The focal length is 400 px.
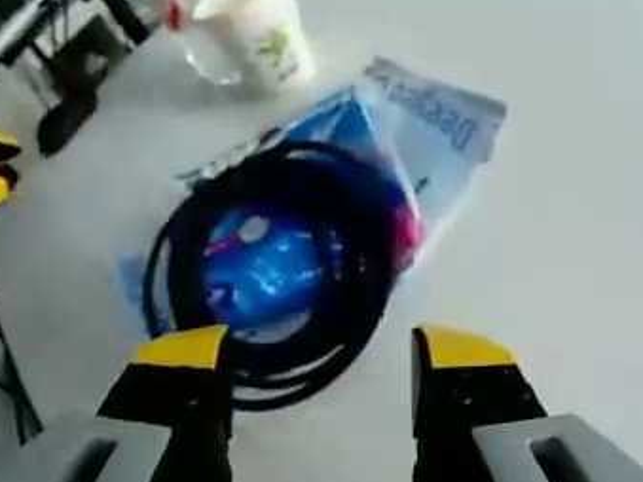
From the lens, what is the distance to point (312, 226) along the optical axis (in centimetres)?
18.5

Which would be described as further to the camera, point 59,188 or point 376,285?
point 59,188

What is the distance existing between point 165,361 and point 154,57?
17.68 inches

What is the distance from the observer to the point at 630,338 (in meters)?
0.120

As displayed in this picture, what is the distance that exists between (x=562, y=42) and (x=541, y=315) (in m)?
0.179

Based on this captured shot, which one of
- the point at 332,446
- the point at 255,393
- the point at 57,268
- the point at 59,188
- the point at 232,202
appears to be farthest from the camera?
the point at 59,188

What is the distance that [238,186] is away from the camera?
0.622 ft

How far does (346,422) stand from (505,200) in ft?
0.391

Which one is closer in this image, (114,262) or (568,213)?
(568,213)

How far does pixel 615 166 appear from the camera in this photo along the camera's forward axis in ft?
0.507

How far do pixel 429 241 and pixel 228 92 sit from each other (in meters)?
0.218

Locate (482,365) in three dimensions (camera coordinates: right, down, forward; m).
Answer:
(0.037, 0.031, 0.087)

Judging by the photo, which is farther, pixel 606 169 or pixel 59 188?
pixel 59 188

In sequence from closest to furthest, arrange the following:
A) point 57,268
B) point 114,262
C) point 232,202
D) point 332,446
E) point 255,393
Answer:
point 332,446
point 255,393
point 232,202
point 114,262
point 57,268

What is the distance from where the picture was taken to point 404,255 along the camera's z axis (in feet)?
0.535

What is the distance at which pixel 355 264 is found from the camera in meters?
0.169

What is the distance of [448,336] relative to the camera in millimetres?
101

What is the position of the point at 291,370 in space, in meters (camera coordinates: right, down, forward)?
(-0.011, 0.052, 0.155)

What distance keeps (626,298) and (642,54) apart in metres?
0.163

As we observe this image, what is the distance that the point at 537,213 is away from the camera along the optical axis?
163mm

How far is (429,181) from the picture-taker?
0.186 meters

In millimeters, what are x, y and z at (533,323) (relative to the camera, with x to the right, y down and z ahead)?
(83, 36, 142)

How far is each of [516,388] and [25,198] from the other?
476 mm
